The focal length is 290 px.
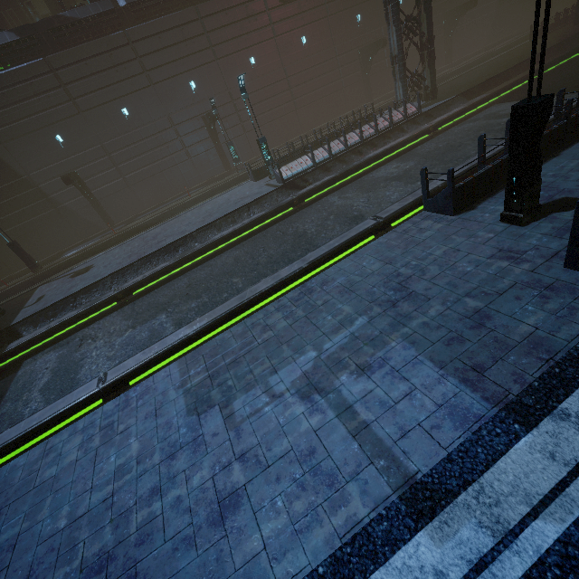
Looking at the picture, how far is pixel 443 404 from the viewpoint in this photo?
13.6 ft

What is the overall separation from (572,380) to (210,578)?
5.22 m

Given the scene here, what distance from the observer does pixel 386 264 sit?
23.8 feet

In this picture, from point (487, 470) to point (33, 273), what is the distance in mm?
28282

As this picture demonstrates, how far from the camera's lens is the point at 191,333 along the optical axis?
8.52m

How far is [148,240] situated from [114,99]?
1472 cm

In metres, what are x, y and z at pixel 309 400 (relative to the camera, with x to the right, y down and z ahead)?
(0.35, 1.89, 4.95)

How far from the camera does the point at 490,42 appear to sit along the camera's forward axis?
36.8 meters

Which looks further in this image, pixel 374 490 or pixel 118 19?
pixel 118 19

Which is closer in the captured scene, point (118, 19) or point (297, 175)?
point (297, 175)

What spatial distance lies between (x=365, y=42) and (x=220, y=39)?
601 inches

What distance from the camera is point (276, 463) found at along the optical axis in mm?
4293

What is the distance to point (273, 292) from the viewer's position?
9469mm

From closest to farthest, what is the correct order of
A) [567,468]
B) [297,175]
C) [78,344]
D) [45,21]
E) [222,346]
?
1. [567,468]
2. [222,346]
3. [78,344]
4. [297,175]
5. [45,21]

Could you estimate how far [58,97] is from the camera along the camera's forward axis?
21.9 m

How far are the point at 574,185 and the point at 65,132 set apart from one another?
3098 cm

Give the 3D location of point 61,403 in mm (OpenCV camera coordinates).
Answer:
(-6325, 3144, 8016)

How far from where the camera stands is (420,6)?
17906mm

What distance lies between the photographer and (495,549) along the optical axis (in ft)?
9.45

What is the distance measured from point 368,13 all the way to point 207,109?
64.0 ft

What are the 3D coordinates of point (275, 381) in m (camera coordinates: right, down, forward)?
(-0.27, 1.75, 5.53)

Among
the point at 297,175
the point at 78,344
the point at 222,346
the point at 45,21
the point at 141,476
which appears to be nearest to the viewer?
the point at 141,476

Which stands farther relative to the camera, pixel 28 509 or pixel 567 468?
pixel 28 509
